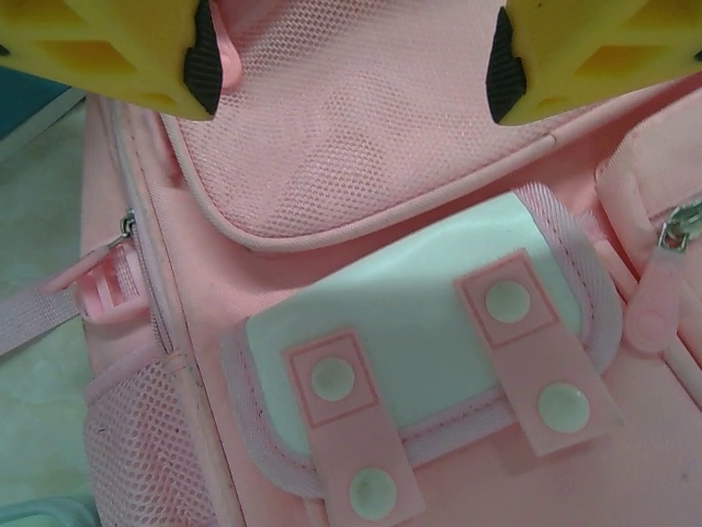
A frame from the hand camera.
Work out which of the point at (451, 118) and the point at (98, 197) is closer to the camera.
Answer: the point at (451, 118)
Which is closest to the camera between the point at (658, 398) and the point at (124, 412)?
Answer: the point at (658, 398)
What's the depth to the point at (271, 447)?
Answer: 12.9 centimeters
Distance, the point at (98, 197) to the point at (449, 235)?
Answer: 15.1 centimeters
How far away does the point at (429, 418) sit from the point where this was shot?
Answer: 11.9 centimeters
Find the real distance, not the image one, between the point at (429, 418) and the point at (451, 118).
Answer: 9.9 centimeters
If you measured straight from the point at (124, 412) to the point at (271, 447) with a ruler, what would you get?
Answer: 6.1 centimeters
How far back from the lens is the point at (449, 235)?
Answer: 12.8 centimeters
